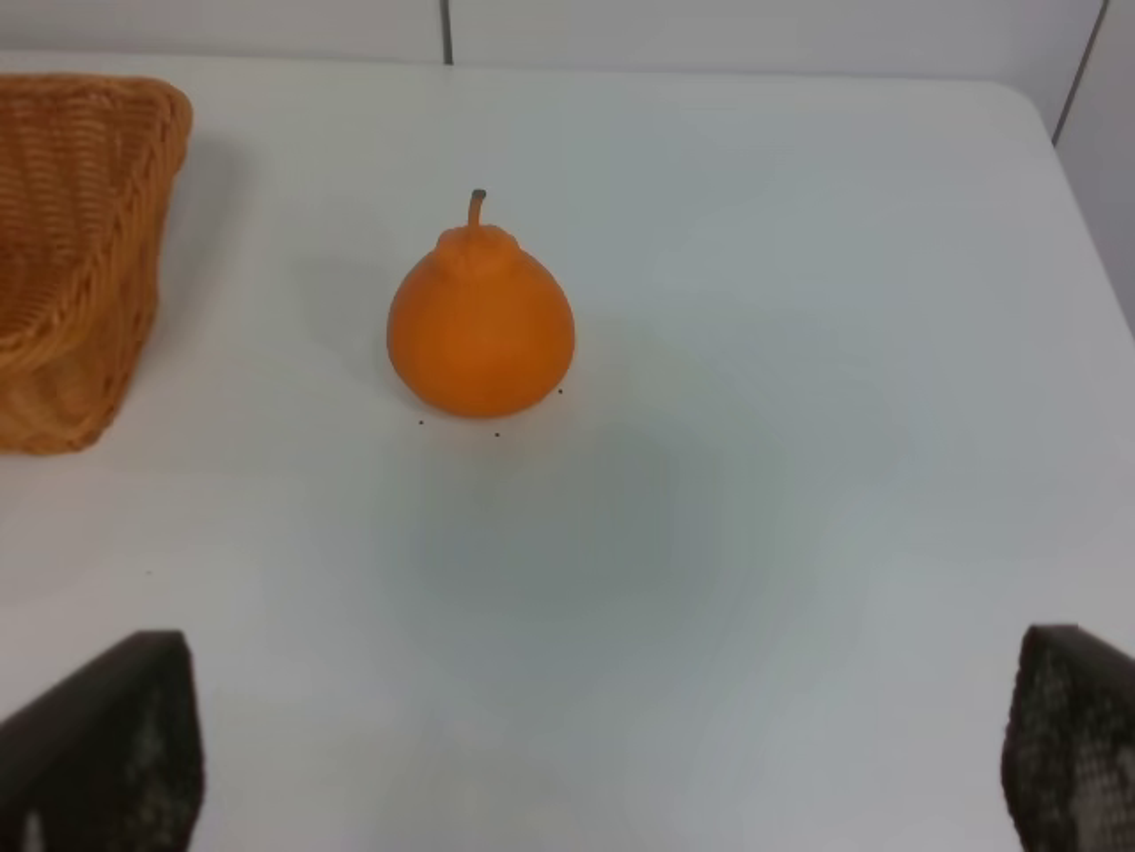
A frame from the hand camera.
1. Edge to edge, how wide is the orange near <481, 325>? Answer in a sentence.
I'd estimate 79 mm.
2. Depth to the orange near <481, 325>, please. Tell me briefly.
Close to 455 mm.
